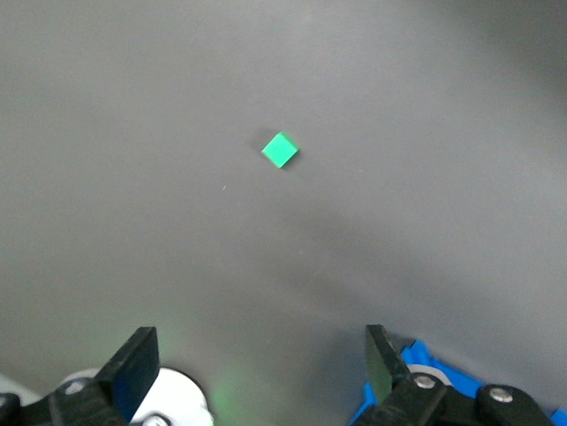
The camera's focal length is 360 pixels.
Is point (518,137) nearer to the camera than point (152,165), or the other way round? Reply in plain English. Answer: Between point (152,165) and point (518,137), the one closer to the camera is point (518,137).
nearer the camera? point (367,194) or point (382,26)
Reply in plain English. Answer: From the camera's viewpoint, the closer of point (367,194) and point (382,26) is point (382,26).
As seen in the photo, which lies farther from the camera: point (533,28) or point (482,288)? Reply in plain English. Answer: Seen from the camera, of point (533,28) and point (482,288) the further one is point (482,288).
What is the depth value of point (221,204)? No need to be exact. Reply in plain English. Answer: Along the camera's viewing axis, point (221,204) is 57cm out.
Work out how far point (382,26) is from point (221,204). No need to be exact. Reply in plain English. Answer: A string stretched from point (382,26) to point (221,204) would measure 34cm.
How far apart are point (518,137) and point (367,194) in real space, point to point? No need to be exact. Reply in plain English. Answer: The distance separating point (518,137) and point (367,194) is roughly 22cm.
